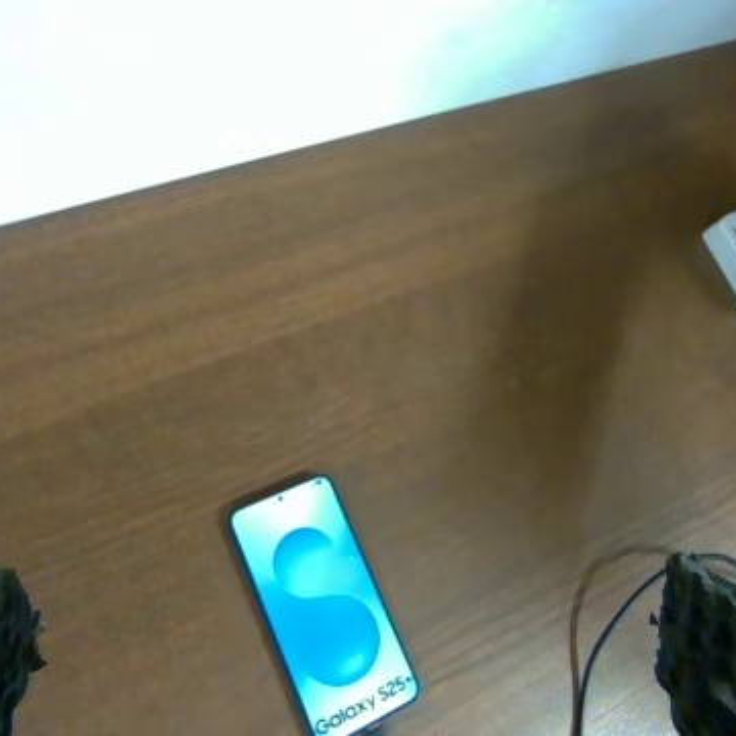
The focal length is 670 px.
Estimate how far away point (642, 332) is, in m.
0.581
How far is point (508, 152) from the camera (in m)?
0.612
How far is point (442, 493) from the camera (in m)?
0.487
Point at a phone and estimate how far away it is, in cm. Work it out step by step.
Pixel: (319, 600)
Edges: (273, 631), (376, 587)
Size in pixels = √((376 - 273)² + (631 - 587)²) = 112 px
True size ≈ 7.3 cm
Distance = focal length × true size / size in pixels = 670 × 7.3 / 112 = 43.7 cm
